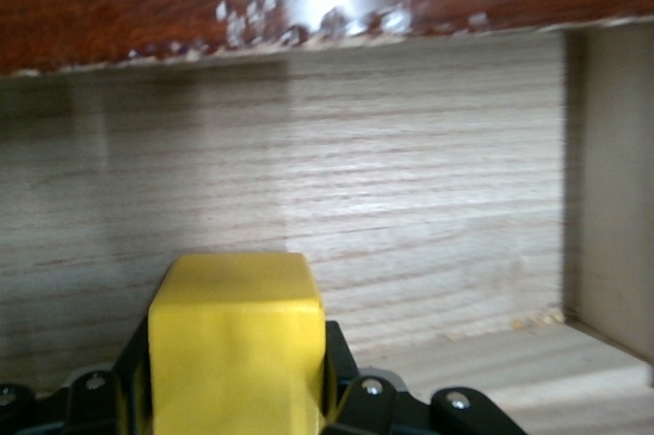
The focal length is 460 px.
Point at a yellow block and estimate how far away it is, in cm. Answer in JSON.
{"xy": [236, 321], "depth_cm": 13.3}
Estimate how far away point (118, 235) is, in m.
0.184
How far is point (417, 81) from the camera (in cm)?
19.3
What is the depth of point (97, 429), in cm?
9.2
